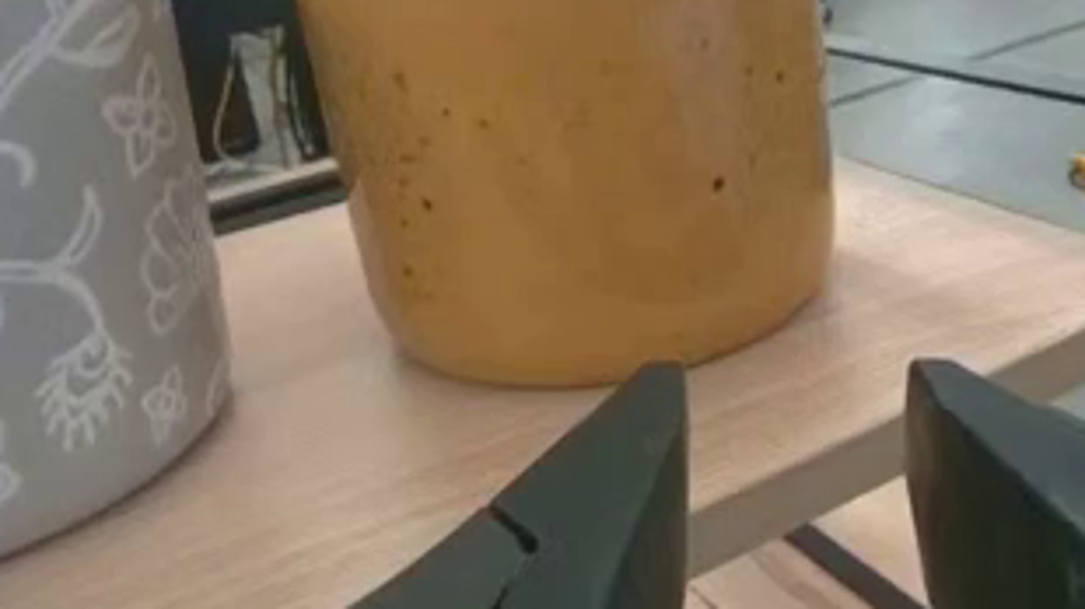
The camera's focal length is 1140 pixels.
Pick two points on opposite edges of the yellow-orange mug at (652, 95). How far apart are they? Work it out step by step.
True span ≈ 9.3 cm
Opposite edges: (332, 137), (828, 73)
Span in the image = sqrt((828 - 332)^2 + (137 - 73)^2) = 500 px
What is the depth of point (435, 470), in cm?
18.7
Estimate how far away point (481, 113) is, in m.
0.19
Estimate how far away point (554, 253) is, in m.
0.20
